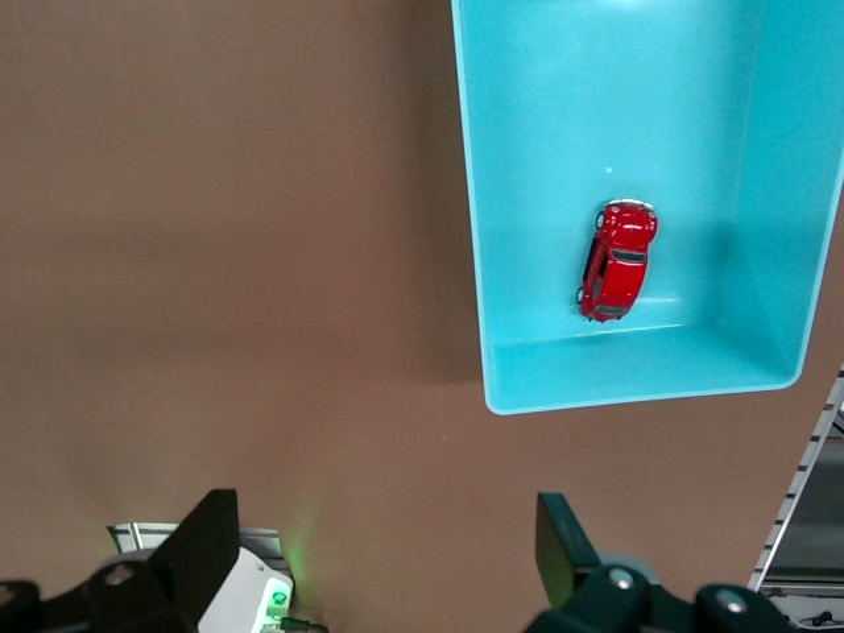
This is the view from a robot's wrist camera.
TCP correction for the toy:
17.9 cm to the right and 10.8 cm up
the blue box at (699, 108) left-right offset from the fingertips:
23.1 cm to the right
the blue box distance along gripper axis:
26.0 cm
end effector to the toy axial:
26.9 cm
